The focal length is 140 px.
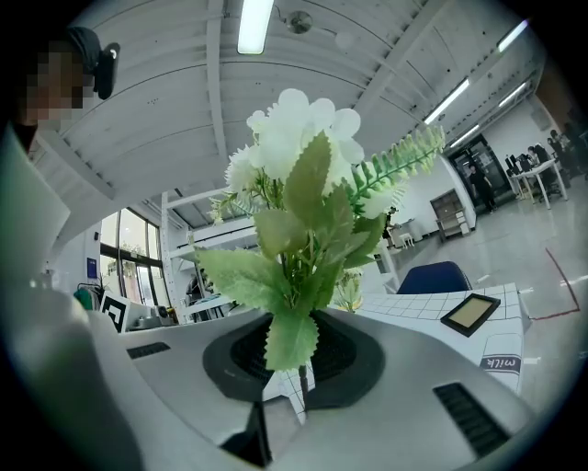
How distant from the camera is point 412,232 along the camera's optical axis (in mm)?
3764

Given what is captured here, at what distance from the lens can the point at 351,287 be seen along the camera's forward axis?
384mm

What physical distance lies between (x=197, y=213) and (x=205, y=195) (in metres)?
0.339

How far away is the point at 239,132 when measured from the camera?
1528mm

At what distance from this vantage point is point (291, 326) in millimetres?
94

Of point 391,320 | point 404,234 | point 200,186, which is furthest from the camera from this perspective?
point 404,234

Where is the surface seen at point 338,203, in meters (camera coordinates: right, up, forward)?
(0.031, 0.023, 0.097)

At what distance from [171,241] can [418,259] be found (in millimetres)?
9348

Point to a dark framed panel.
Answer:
[470, 312]

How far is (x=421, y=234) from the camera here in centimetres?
355.3

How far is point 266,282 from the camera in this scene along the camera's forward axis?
95mm

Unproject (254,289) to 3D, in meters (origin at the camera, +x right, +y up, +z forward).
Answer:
(-0.030, -0.038, 0.091)

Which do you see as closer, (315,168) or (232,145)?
(315,168)

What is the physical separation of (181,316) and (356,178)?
121.9 centimetres

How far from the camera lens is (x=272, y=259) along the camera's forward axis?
0.319 feet

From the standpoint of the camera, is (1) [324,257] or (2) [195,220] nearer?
(1) [324,257]

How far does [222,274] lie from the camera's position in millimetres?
84

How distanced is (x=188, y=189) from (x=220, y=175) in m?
0.779
